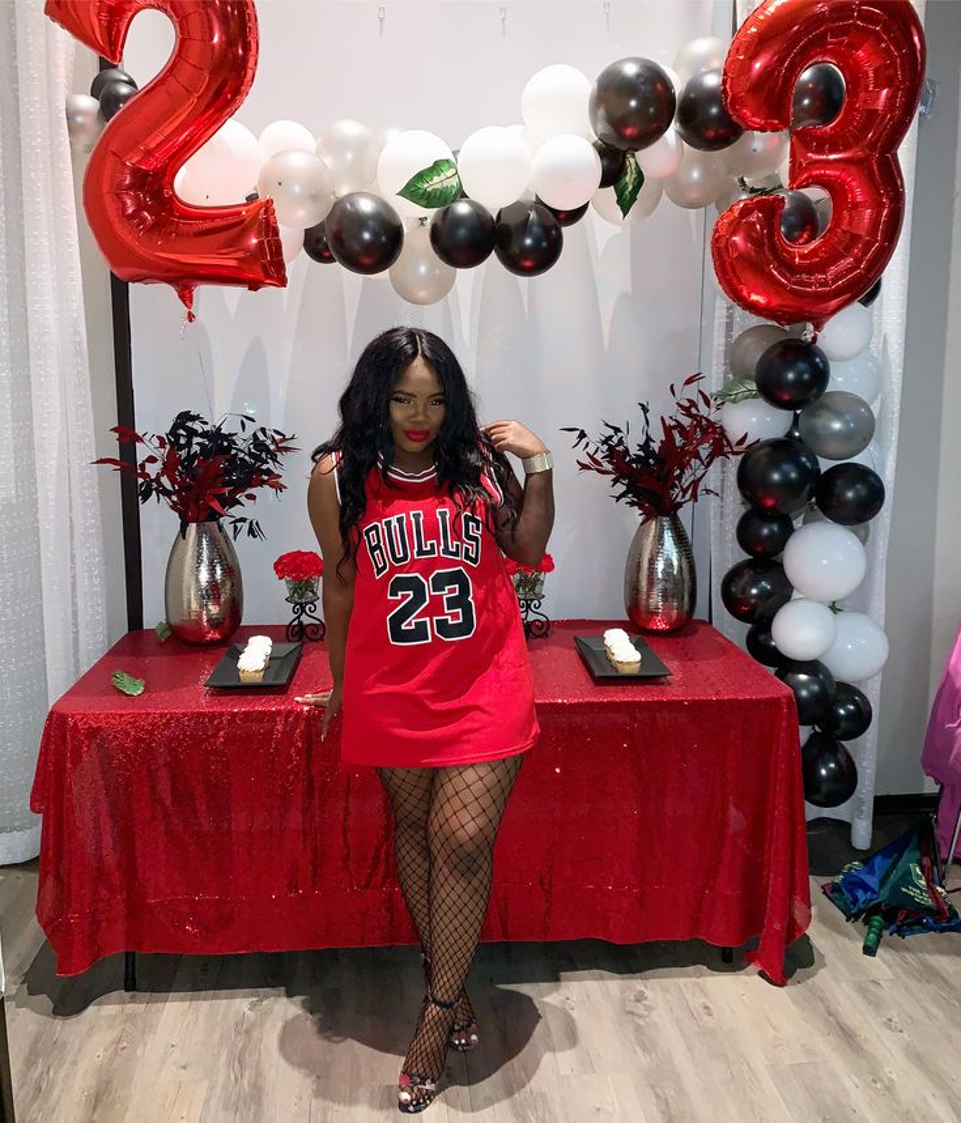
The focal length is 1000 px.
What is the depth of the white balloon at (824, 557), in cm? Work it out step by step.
Edges: (782, 563), (866, 563)
Physical size: about 21.0 cm
Size in the image = 866 - 782 = 84 px
Depth = focal length * physical size / size in the image = 1000 * 21.0 / 84 = 250.0 cm
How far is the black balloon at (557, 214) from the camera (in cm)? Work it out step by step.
Edges: (534, 203), (588, 208)
Physical size: about 12.8 cm
Size in the image = sqrt((588 - 534)^2 + (208 - 203)^2) = 54 px
Depth = focal length * physical size / size in the image = 1000 * 12.8 / 54 = 237.0 cm
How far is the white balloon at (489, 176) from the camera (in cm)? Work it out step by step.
Edges: (493, 126), (493, 214)
Physical size: about 19.7 cm
Size in the image = 214 - 126 = 88 px
Depth = focal length * physical size / size in the image = 1000 * 19.7 / 88 = 223.9 cm
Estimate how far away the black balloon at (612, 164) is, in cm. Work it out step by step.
Edges: (599, 141), (606, 188)
Physical size: about 11.0 cm
Size in the image = sqrt((606 - 599)^2 + (188 - 141)^2) = 48 px
Depth = focal length * physical size / size in the image = 1000 * 11.0 / 48 = 229.2 cm
